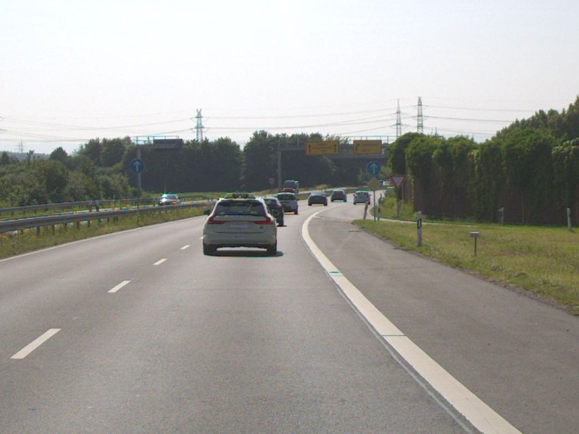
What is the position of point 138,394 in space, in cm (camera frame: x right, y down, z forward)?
(-118, 138, 1491)

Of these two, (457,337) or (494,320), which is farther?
(494,320)

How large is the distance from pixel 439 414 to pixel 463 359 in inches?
184

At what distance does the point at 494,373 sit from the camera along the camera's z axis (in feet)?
55.5

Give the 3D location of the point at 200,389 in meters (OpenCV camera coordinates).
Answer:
(-0.72, 1.38, 15.32)

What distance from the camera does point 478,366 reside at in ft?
57.7

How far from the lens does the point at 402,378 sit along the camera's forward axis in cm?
1646

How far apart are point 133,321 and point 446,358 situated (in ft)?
20.9

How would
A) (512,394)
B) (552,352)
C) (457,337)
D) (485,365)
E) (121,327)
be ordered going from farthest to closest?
(121,327) → (457,337) → (552,352) → (485,365) → (512,394)

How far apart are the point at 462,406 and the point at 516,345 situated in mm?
5993

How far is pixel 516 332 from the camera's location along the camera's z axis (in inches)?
865

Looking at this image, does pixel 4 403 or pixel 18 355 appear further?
pixel 18 355

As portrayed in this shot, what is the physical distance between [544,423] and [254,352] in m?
6.17

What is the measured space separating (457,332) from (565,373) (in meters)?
4.88

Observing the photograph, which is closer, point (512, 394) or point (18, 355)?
point (512, 394)

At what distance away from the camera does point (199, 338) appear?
813 inches

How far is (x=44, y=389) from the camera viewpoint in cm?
1529

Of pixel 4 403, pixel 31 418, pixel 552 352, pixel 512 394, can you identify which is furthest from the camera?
pixel 552 352

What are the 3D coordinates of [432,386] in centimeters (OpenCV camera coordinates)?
(117, 138, 1568)

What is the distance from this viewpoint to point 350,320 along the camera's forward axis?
24.1 m

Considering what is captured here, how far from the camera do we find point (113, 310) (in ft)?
85.7

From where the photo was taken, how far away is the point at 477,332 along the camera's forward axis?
72.7ft

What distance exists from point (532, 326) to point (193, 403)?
9.30 metres
